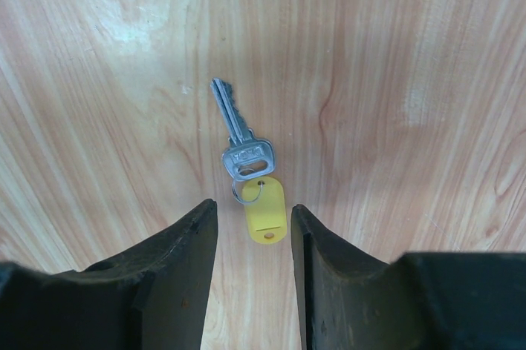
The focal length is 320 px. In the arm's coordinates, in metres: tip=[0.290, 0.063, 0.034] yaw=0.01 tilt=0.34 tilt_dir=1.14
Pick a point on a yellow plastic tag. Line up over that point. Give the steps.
Yellow plastic tag: pixel (265, 212)
Going straight down, the gripper lands at: (248, 185)
Error right in the image ≈ 0.009 m
Error up in the image ≈ -0.018 m
Image right, in the arm's axes = (cos(yaw), sin(yaw)) = (cos(0.01), sin(0.01)) = (1.000, 0.010)
Image up, in the arm's axes = (-sin(yaw), cos(yaw)) = (-0.010, 1.000)
Move = error right × image right + error up × image up = 0.009 × (1.000, 0.010) + (-0.018) × (-0.010, 1.000) = (0.009, -0.018) m
New position = tip + move = (0.290, 0.063) + (0.009, -0.018) = (0.299, 0.045) m
Distance to move = √(0.009² + (-0.018)²) = 0.02012 m
Lined up before moving (within 0.02 m)? 0.02012 ≥ 0.02, so no
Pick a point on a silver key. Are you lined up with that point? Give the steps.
Silver key: pixel (248, 156)
Going straight down, the gripper lands at: (248, 185)
Error right in the image ≈ 0.001 m
Error up in the image ≈ 0.017 m
Image right, in the arm's axes = (cos(yaw), sin(yaw)) = (cos(0.01), sin(0.01)) = (1.000, 0.010)
Image up, in the arm's axes = (-sin(yaw), cos(yaw)) = (-0.010, 1.000)
Move = error right × image right + error up × image up = 0.001 × (1.000, 0.010) + 0.017 × (-0.010, 1.000) = (0.001, 0.017) m
New position = tip + move = (0.290, 0.063) + (0.001, 0.017) = (0.291, 0.080) m
Distance to move = √(0.001² + 0.017²) = 0.017 m
Lined up (within 0.02 m)? 0.017 < 0.02, so yes
